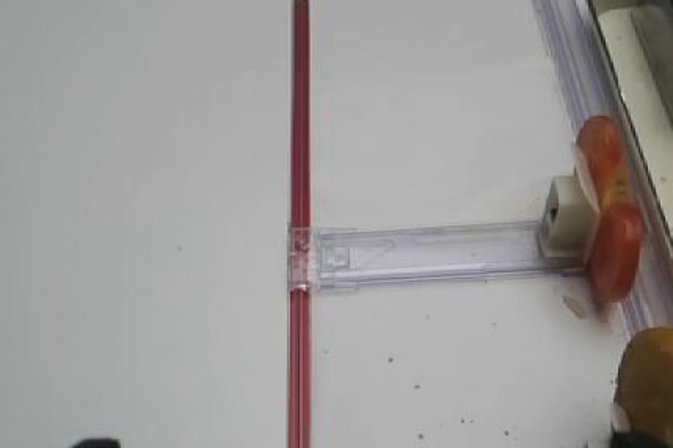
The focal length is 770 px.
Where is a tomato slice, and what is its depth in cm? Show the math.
Pixel: (615, 252)
Opposite edges: (605, 303), (625, 202)
Apparent size = √((625 - 605)² + (303 - 202)²) = 103 px
True size ≈ 4.8 cm
Depth = focal length × true size / apparent size = 770 × 4.8 / 103 = 35.9 cm
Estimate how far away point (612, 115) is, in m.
0.452
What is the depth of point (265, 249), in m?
0.415
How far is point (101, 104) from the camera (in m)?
0.486
